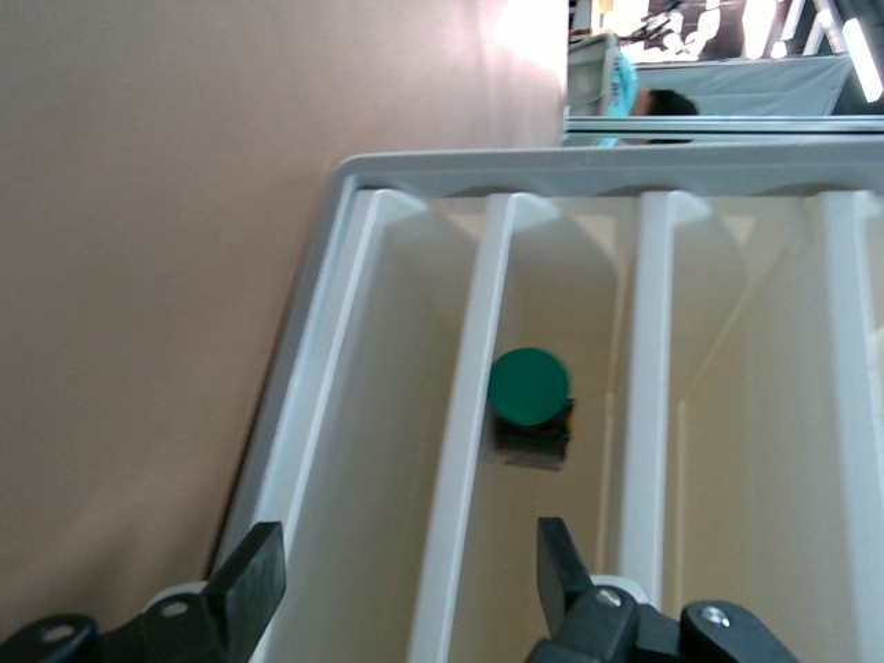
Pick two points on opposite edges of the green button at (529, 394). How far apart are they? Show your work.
Actual span ~ 3.6 cm
Edge pixels: (529, 348), (529, 424)
Apparent span = 424 - 348 = 76 px
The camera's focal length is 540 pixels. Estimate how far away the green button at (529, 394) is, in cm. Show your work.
Distance = focal length * actual span / apparent span = 540 * 3.6 / 76 = 25.6 cm
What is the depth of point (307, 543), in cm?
21.5
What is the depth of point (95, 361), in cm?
15.0
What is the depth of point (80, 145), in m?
0.140
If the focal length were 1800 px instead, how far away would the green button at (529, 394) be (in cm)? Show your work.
Distance = focal length * actual span / apparent span = 1800 * 3.6 / 76 = 85.3 cm
